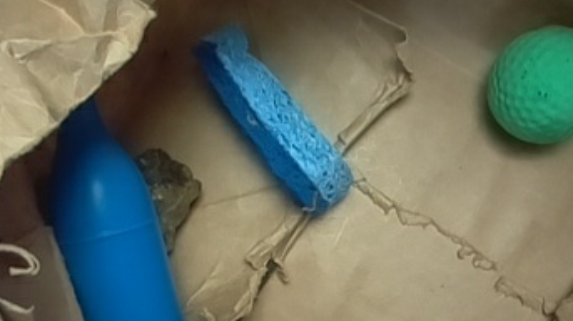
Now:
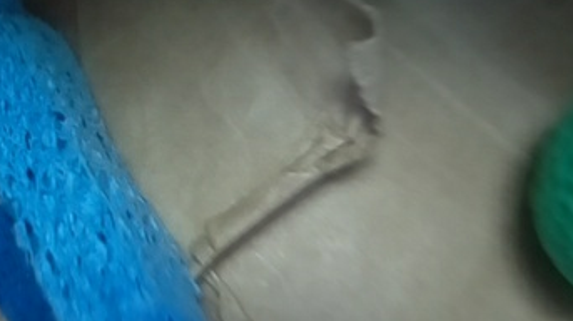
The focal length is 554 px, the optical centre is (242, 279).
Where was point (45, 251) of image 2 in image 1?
[291, 144]
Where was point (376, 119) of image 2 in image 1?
[411, 74]
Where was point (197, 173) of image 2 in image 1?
[329, 113]
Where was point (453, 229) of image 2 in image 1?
[454, 121]
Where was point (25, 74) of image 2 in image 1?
[268, 77]
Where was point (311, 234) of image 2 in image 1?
[387, 133]
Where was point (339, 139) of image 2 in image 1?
[395, 86]
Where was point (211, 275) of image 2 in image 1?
[343, 159]
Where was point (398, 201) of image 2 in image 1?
[426, 111]
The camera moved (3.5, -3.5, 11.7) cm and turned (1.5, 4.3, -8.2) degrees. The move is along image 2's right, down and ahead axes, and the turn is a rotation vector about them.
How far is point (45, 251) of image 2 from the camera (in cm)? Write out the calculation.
Match in image 1: (291, 144)
Lens distortion: small
With the camera's turn undone = (291, 144) rotated by (-1.5, -4.3, 8.2) degrees = (267, 165)
Parallax in x = 267 − 45 = 222 px
Pixels from centre = 267 − 242 = 25 px
Depth = (focal length × move right − pixels from centre × move ahead) ÷ parallax = (554 × 3.5 − 25 × 11.7) ÷ 222 = (1939 − 292.5) ÷ 222 = 1646.5 ÷ 222 = 7.4 cm
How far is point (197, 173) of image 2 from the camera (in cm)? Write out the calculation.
Match in image 1: (329, 113)
Lens distortion: small
With the camera's turn undone = (329, 113) rotated by (-1.5, -4.3, 8.2) degrees = (308, 141)
Parallax in x = 308 − 197 = 111 px
Pixels from centre = 308 − 242 = 66 px
Depth = (focal length × move right − pixels from centre × move ahead) ÷ parallax = (554 × 3.5 − 66 × 11.7) ÷ 111 = (1939 − 772.2) ÷ 111 = 1166.8 ÷ 111 = 10.5 cm
